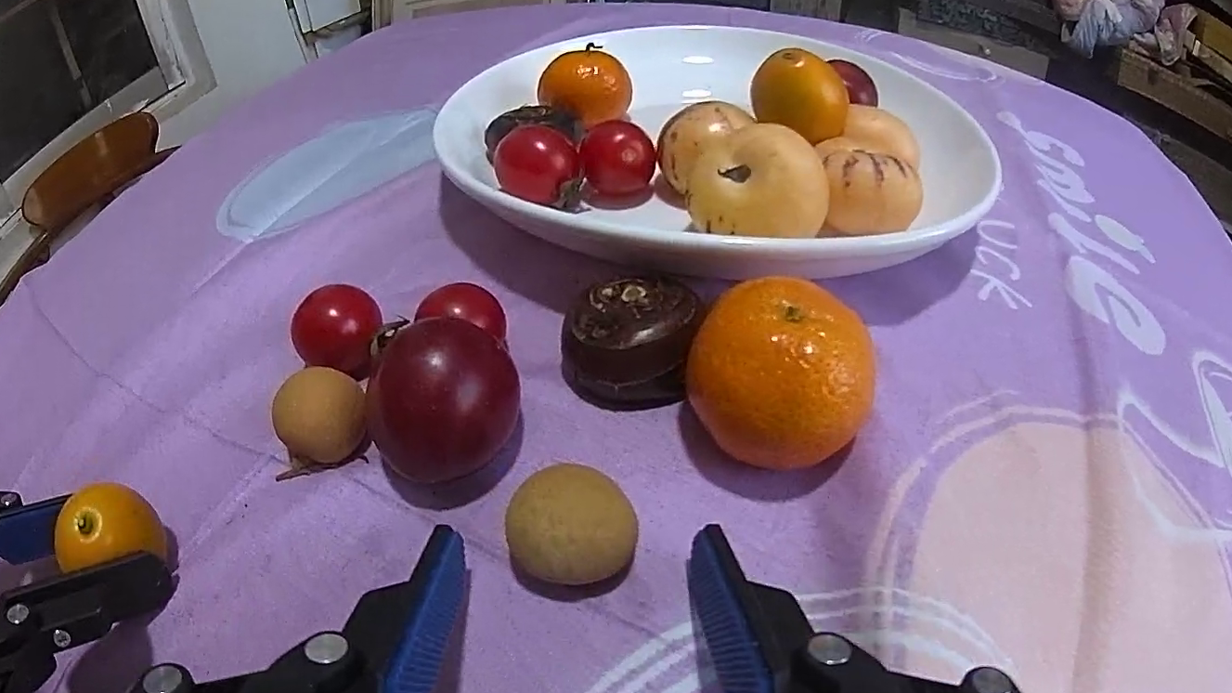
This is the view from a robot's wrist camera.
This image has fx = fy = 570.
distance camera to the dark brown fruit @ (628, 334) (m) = 0.15
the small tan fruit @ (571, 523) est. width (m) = 0.03
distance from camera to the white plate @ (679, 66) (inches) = 12
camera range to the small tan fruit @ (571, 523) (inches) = 5
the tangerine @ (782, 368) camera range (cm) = 12
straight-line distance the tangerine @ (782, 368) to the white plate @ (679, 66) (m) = 0.27
